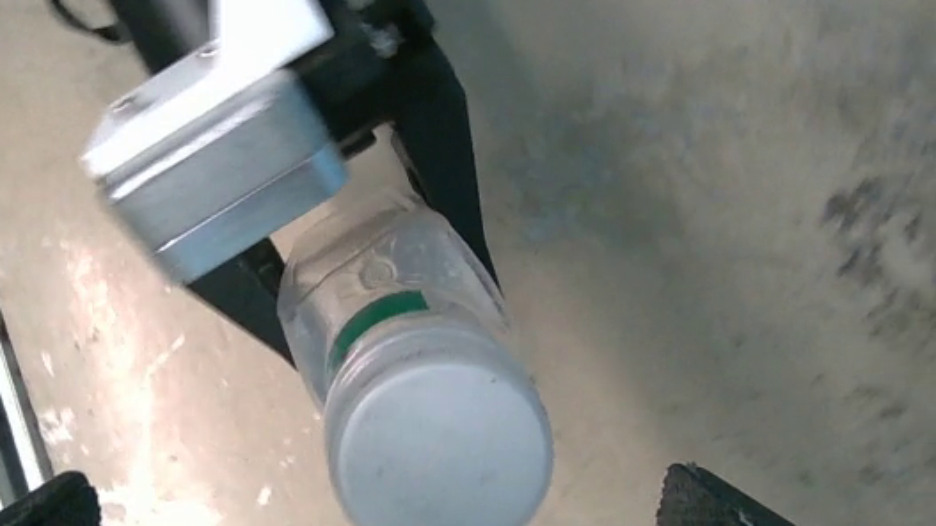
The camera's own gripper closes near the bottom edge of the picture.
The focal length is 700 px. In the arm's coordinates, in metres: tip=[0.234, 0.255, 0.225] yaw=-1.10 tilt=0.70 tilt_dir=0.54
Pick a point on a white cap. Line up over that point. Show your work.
White cap: at (441, 457)
Spot straight below the gripper: (389, 491)
Error right in the image ≈ 0.009 m
Error up in the image ≈ 0.005 m
Image right, in the arm's axes = (cos(yaw), sin(yaw)) = (cos(-1.10), sin(-1.10)) = (0.454, -0.891)
Image up, in the arm's axes = (-sin(yaw), cos(yaw)) = (0.891, 0.454)
Move = error right * image right + error up * image up = 0.009 * (0.454, -0.891) + 0.005 * (0.891, 0.454) = (0.009, -0.006) m
New position = tip + move = (0.234, 0.255) + (0.009, -0.006) = (0.243, 0.249) m
Length of the move = sqrt(0.009^2 + (-0.006)^2) = 0.011 m
Lined up before moving (within 0.02 m)? 0.011 < 0.02, so yes
